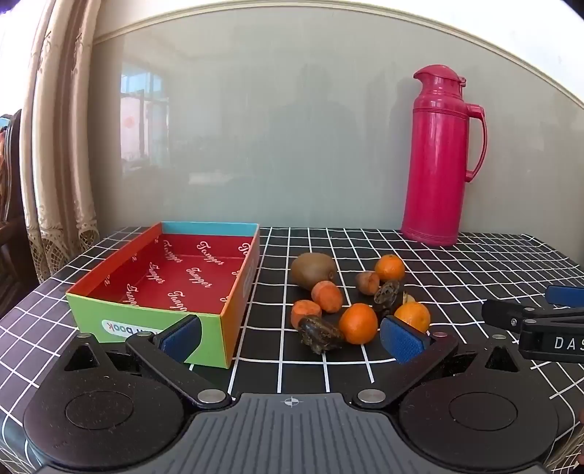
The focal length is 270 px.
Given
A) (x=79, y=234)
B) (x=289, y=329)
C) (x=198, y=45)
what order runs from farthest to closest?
(x=79, y=234), (x=198, y=45), (x=289, y=329)

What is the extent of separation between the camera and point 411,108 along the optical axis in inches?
20.42

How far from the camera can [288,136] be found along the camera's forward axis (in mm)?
551

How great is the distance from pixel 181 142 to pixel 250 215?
237 mm

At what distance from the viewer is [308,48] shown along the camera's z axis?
47.6 cm

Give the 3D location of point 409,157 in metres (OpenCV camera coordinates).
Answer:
(0.270, -0.217, 0.560)

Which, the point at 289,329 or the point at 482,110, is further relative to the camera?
the point at 482,110

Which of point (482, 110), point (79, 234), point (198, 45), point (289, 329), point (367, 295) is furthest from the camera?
point (79, 234)

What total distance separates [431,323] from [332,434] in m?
0.273

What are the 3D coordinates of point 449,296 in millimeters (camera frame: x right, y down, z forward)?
(214, 61, 325)

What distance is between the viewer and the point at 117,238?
0.496 metres

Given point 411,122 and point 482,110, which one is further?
point 411,122

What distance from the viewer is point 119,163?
1.842 feet

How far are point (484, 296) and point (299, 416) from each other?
0.385m

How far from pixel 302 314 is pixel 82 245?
615mm

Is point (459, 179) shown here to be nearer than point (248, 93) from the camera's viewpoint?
Yes

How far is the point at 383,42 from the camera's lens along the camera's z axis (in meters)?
0.462

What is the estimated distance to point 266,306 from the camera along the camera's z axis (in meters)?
0.306

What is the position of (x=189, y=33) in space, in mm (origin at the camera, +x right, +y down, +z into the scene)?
(-240, -511, 451)

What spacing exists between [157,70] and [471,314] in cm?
77.2

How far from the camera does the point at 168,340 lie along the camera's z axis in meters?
0.096

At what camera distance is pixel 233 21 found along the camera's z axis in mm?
445

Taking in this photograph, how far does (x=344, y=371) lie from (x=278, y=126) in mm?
501
